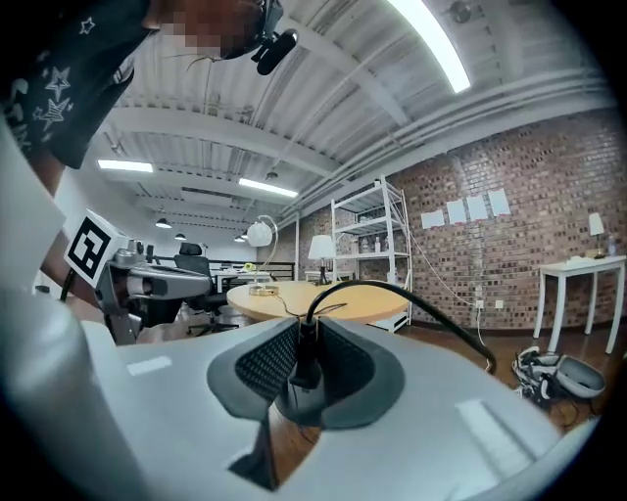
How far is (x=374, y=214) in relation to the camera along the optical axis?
2.123 meters

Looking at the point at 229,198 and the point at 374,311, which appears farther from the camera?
the point at 229,198

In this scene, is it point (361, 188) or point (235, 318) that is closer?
point (235, 318)

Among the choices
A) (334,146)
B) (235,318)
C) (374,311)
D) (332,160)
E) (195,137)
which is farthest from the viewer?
(332,160)

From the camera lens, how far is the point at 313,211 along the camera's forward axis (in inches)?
137.14

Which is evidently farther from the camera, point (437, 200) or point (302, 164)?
point (302, 164)

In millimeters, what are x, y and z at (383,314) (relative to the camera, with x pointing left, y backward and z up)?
(-175, -334, -175)

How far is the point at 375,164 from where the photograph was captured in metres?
2.089

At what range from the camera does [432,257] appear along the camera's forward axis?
143.0 cm

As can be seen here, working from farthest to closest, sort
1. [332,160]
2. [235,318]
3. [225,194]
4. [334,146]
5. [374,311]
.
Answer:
[225,194] → [332,160] → [334,146] → [235,318] → [374,311]

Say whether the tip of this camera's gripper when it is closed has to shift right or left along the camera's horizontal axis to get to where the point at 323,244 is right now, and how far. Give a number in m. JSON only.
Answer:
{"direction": "right", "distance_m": 0.062}

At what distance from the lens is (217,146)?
1748 mm

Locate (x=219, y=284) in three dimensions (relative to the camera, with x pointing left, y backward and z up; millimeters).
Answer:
(1075, -1459, -430)

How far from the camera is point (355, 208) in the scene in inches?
85.81

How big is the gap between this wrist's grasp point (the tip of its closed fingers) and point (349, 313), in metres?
0.284

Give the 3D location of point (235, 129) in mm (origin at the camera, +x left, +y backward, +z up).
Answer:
(976, -1383, 1437)

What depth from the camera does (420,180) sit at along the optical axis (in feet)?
5.074

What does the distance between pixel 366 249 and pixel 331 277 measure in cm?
67.6

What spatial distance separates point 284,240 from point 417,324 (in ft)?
13.322

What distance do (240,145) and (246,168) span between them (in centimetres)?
101.2

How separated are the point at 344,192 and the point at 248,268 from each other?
7.206ft

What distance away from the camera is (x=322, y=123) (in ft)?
5.227

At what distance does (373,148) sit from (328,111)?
2.411 feet

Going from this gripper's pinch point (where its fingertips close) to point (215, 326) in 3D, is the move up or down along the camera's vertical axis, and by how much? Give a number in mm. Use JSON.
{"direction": "down", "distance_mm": 739}

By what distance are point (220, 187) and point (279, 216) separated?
2.152 meters

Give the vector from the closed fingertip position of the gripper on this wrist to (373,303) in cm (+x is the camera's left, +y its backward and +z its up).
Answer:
(-19.2, -32.0, -12.9)

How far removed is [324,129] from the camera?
1696mm
